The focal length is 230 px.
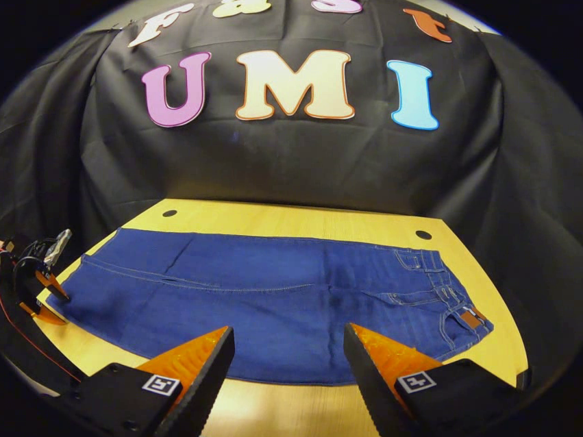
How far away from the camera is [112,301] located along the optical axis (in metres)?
0.290

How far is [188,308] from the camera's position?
31.4cm

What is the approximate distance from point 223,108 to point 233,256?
0.545 metres

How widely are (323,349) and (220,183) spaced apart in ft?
2.267

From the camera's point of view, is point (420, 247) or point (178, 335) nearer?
point (178, 335)

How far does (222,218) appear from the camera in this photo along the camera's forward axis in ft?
2.191

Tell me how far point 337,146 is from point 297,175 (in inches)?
6.65

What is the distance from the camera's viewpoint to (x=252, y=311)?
12.66 inches

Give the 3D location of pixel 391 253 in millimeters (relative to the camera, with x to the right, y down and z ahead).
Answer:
(242, 93, 485)

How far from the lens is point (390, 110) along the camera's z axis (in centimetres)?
56.2

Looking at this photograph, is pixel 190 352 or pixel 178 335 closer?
pixel 190 352

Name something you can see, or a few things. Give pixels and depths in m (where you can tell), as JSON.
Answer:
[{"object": "table", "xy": [289, 407]}, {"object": "blue jeans", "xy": [276, 305], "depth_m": 0.338}, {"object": "counter", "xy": [289, 215], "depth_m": 0.703}]

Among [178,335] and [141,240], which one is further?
[141,240]

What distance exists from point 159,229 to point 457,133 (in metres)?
1.048

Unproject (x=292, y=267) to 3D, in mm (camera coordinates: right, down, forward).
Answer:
(3, 114, 439)

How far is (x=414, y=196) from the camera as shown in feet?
2.274

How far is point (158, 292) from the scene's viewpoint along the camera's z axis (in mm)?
339

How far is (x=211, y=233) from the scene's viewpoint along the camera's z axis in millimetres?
561
